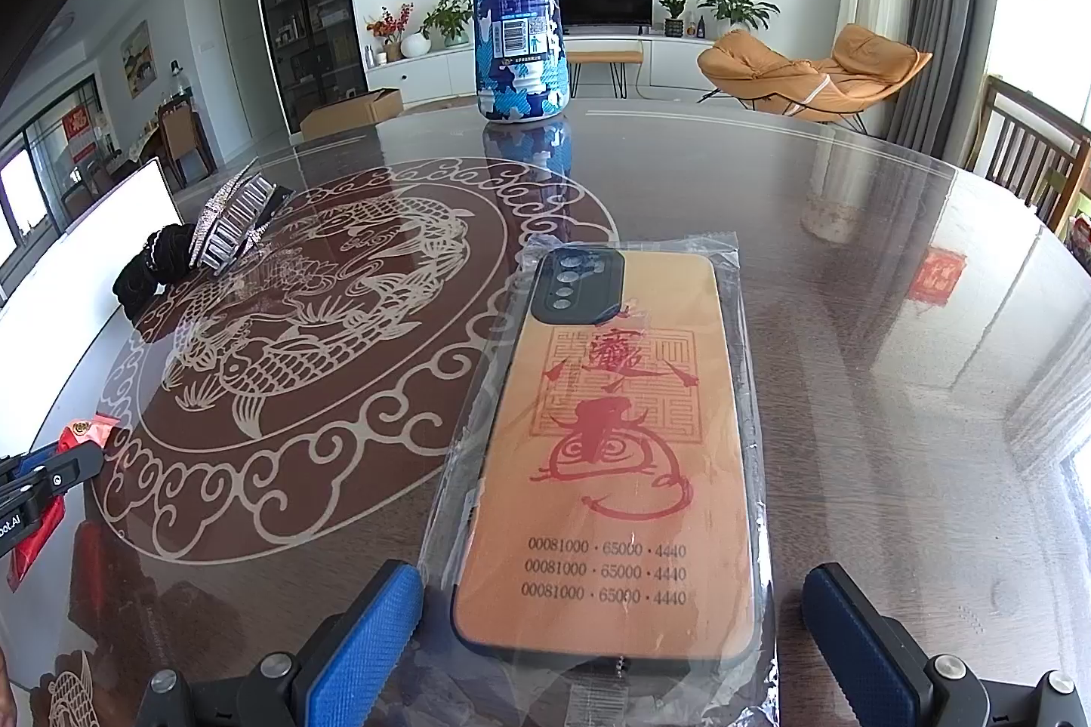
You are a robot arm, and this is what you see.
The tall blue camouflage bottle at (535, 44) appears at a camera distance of 28.9 cm.
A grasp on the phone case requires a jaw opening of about 6.5 cm.
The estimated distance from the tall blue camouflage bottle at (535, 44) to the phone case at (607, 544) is 40.8 cm.
